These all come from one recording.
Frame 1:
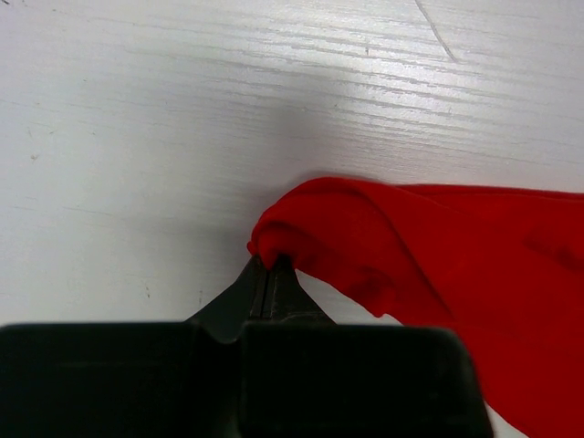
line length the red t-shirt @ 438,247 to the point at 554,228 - 4 cm
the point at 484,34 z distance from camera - 12 cm
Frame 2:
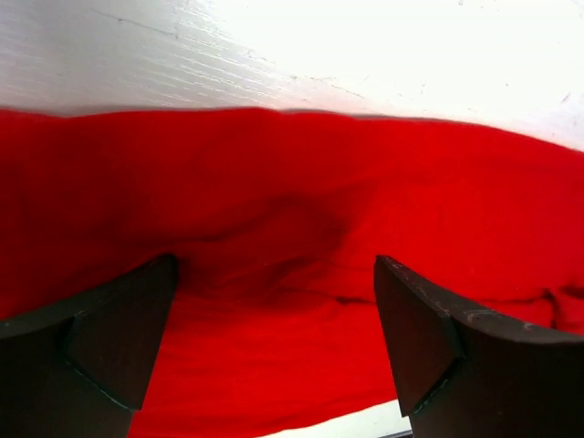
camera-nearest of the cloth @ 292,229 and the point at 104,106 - the point at 104,106
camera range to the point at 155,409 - 21 cm
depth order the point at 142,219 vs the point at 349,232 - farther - the point at 349,232
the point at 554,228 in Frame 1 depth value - 14 cm
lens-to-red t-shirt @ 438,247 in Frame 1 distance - 14 cm
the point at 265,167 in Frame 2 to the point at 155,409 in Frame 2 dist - 16 cm
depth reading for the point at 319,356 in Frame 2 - 23 cm
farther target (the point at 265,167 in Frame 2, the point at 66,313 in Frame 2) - the point at 265,167 in Frame 2
